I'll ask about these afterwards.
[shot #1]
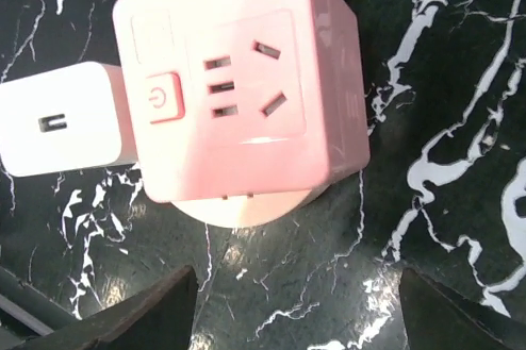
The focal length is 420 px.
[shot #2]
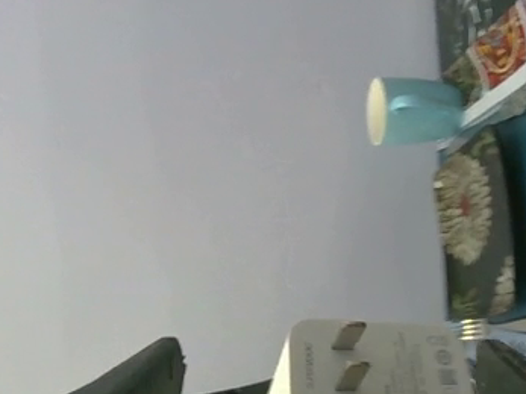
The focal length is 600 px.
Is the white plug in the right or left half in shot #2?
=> right
